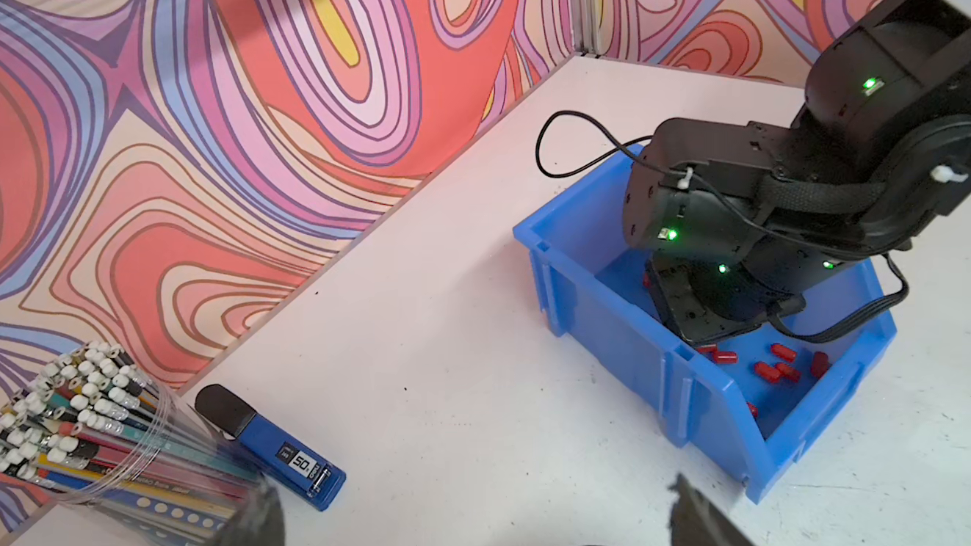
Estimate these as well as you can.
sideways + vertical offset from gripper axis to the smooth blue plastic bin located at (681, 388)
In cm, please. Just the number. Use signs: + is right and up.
(13.9, -14.3)
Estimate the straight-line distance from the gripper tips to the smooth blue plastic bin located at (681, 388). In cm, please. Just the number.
27.2
